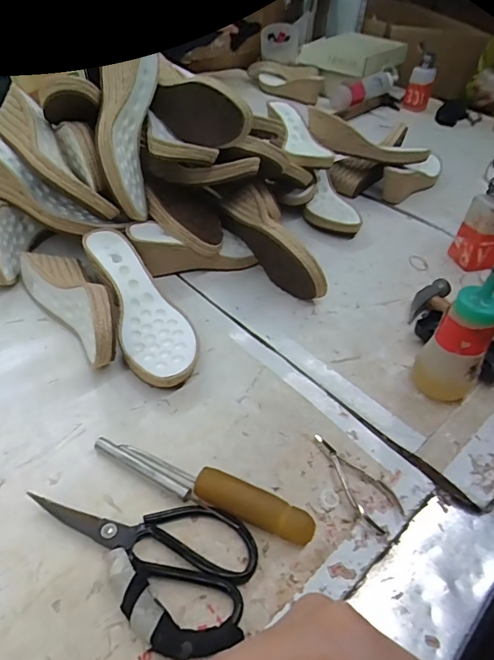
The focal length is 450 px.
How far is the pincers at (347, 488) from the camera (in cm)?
42.1
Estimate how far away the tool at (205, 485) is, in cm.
39.1
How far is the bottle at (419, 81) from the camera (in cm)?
123.5
